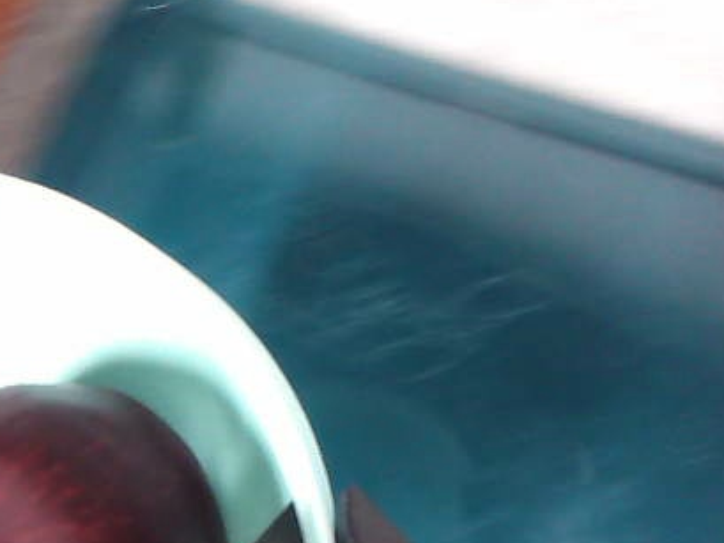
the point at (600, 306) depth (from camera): 23.5 centimetres
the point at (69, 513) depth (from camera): 11.3 centimetres
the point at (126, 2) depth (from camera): 28.8 centimetres
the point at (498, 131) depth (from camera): 25.2 centimetres
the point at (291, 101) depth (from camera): 26.7 centimetres
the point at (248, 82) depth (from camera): 27.2 centimetres
